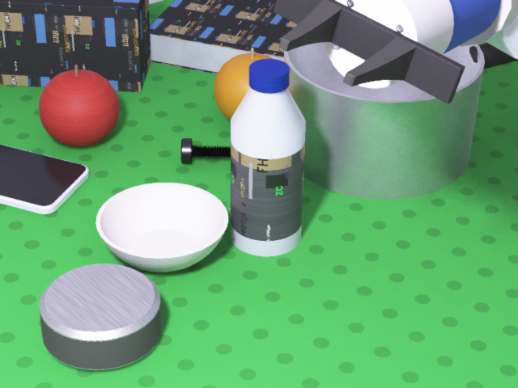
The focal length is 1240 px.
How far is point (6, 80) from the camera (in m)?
1.19
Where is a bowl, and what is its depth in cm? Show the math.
Pixel: (162, 225)
Endpoints: (97, 227), (226, 227)
Size in pixels = 226 - 97 = 129 px
True size ≈ 9.8 cm
Depth = focal length · true size / size in pixels = 1240 · 9.8 / 129 = 94.2 cm
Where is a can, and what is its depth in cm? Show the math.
Pixel: (100, 317)
Endpoints: (40, 323), (160, 311)
Size in pixels = √((160 - 40)² + (323 - 311)²) = 121 px
True size ≈ 8.3 cm
Depth = focal length · true size / size in pixels = 1240 · 8.3 / 121 = 85.1 cm
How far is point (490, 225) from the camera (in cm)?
101.3
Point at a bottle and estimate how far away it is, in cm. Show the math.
Pixel: (267, 164)
Endpoints: (268, 59), (268, 255)
Size in pixels = 255 - 59 = 196 px
True size ≈ 15.7 cm
Depth = focal length · true size / size in pixels = 1240 · 15.7 / 196 = 99.3 cm
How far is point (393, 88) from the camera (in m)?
1.16
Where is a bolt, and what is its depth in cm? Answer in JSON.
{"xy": [201, 151], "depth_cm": 107.6}
